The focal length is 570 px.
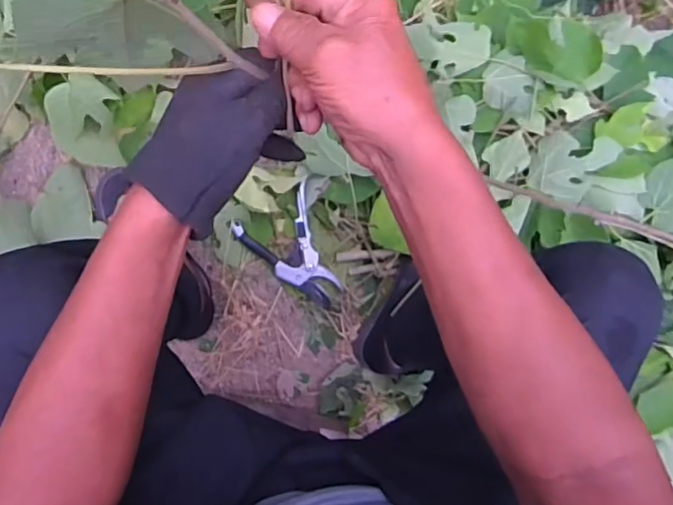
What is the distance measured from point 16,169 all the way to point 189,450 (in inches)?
21.35

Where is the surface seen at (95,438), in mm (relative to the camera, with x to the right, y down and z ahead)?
(-143, 110, 328)

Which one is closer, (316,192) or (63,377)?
(63,377)

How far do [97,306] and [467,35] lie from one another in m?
0.640

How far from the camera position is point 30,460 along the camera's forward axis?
0.310 metres

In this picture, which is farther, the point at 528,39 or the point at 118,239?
the point at 528,39

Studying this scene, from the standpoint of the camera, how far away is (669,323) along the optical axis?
863mm

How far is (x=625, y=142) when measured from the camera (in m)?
0.822

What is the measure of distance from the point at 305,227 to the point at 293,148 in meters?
0.454

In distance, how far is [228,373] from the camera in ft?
2.807

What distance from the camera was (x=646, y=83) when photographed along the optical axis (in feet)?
2.770

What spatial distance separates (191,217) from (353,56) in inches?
5.06

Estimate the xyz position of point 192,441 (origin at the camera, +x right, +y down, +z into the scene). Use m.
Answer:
(-0.111, 0.146, 0.434)

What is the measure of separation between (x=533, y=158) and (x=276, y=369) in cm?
48.0

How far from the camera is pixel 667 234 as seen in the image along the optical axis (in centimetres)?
84.5

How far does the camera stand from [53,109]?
69.7cm

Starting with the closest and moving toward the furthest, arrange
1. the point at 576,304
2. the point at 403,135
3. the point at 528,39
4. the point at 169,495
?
1. the point at 403,135
2. the point at 169,495
3. the point at 576,304
4. the point at 528,39

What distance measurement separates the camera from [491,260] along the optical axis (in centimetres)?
31.9

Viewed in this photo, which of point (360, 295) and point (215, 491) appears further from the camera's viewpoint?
point (360, 295)

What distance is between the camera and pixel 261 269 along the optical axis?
2.858ft

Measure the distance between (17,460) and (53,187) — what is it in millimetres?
542

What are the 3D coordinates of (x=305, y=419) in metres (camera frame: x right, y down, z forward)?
(-0.048, 0.258, 0.881)

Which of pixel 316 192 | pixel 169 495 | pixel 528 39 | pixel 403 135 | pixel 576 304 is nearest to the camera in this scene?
pixel 403 135
